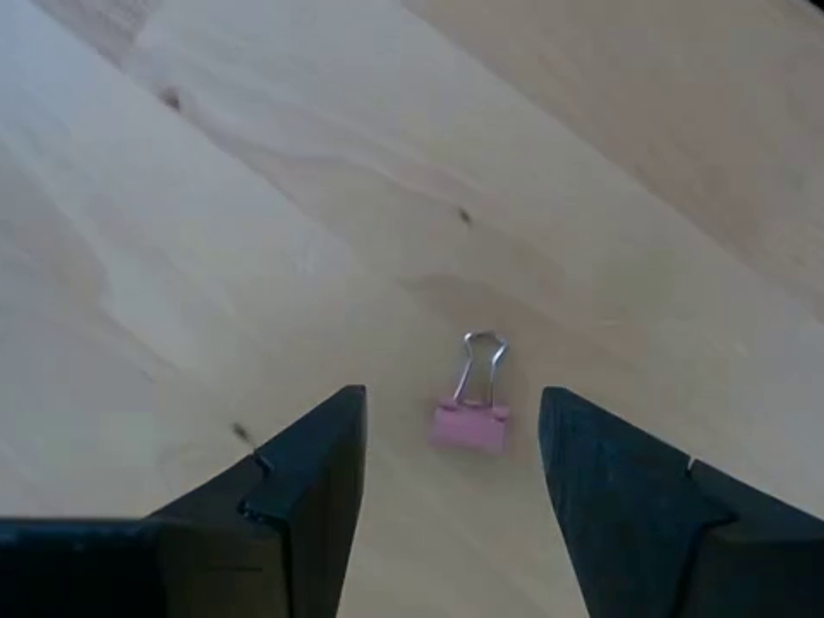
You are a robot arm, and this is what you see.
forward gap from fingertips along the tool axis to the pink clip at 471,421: 1.0cm
